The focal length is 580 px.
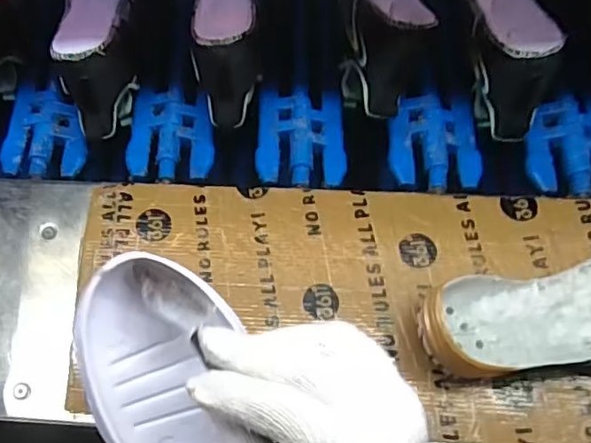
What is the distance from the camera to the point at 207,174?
0.611m

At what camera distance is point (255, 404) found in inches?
9.57

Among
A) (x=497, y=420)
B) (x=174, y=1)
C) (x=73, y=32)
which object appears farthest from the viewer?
(x=174, y=1)

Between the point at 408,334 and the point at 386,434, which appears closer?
the point at 386,434

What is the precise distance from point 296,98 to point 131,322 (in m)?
0.403

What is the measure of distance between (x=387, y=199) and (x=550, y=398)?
21.7 cm

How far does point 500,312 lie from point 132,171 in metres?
0.376

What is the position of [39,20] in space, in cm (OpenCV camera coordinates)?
(-30.1, -23.5, 66.0)

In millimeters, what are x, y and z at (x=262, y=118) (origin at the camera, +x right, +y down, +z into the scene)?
(-40, -111, 652)

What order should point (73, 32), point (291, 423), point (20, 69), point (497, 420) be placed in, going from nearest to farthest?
point (291, 423) → point (497, 420) → point (73, 32) → point (20, 69)

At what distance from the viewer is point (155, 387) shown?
32.3 cm

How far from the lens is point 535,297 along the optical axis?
51.3 cm

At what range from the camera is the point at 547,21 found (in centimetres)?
61.7

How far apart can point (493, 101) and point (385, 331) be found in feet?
0.861

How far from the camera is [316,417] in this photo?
23.9 centimetres

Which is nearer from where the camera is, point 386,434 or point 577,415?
point 386,434

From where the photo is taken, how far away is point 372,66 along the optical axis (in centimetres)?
60.0

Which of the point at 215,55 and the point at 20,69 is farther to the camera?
the point at 20,69

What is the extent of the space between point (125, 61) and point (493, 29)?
1.174 ft

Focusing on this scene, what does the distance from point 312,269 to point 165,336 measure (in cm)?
22.9

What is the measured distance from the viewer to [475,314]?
0.506 meters

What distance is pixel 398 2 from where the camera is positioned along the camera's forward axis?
1.957 feet

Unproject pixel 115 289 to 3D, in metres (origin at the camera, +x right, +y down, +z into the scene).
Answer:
(-0.101, 0.038, 0.309)
